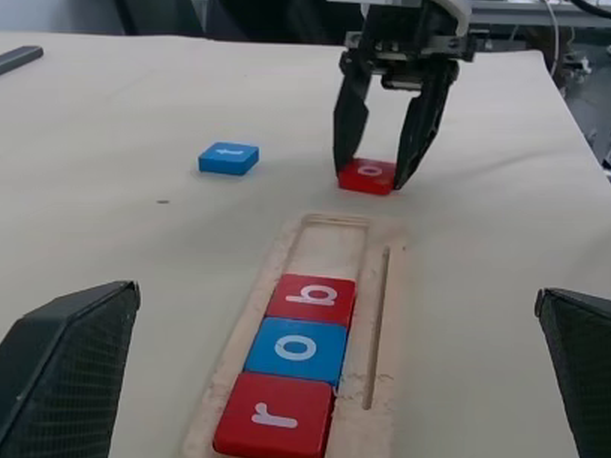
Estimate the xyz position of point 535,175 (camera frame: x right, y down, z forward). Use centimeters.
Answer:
(16.0, -3.7, 41.6)

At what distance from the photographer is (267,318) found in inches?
9.61

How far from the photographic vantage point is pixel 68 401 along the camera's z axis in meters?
0.071

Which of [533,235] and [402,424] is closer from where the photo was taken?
[402,424]

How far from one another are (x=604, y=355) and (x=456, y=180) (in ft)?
1.096

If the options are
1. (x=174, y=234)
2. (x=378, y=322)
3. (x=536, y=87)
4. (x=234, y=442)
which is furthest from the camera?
(x=536, y=87)

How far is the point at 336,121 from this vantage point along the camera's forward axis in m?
0.383

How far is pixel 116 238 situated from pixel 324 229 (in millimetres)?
117

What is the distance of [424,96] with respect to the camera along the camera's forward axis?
36.3 cm

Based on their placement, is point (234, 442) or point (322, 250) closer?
point (234, 442)

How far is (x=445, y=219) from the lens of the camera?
35.6 centimetres

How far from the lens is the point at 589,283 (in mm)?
294

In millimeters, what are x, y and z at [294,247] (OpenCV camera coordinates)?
(-6, 10, 312)

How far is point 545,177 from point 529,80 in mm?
270

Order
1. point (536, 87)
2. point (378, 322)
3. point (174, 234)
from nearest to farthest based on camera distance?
point (378, 322) → point (174, 234) → point (536, 87)

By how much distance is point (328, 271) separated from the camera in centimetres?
29.1

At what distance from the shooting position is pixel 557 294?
0.324ft

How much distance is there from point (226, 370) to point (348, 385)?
0.151 feet

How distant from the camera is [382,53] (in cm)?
35.6

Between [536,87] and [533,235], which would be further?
[536,87]

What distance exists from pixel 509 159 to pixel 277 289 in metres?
0.252

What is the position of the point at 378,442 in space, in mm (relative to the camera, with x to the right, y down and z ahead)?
(24, 71, 193)
